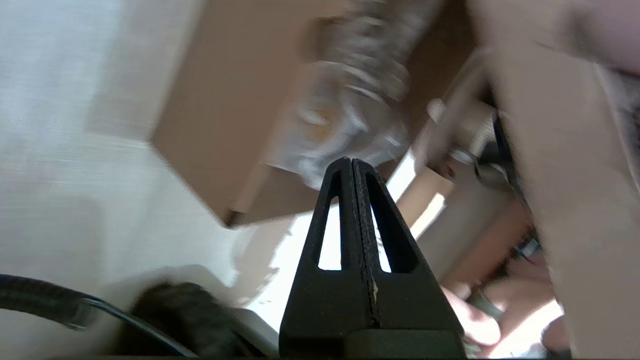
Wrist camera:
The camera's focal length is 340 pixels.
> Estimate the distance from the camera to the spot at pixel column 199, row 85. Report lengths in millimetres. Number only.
271
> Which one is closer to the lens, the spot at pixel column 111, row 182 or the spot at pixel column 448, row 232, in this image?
spot at pixel column 111, row 182
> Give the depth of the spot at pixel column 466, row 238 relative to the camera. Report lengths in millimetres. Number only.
1210
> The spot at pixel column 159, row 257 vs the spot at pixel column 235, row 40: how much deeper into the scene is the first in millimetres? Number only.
170
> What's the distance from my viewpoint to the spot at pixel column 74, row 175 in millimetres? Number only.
272
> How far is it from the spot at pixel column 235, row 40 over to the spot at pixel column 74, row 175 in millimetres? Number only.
172
